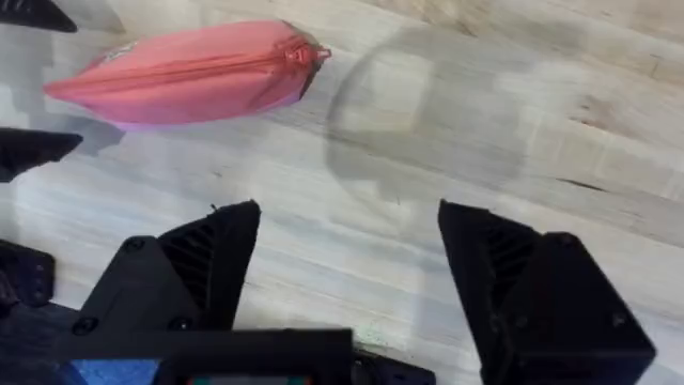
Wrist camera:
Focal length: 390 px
<question>Can you estimate how long the bag near (183, 73) is, in mm?</question>
<answer>239mm</answer>
<question>If I'm looking through this camera, how far away is the bag near (183, 73), in mm?</question>
<answer>322mm</answer>
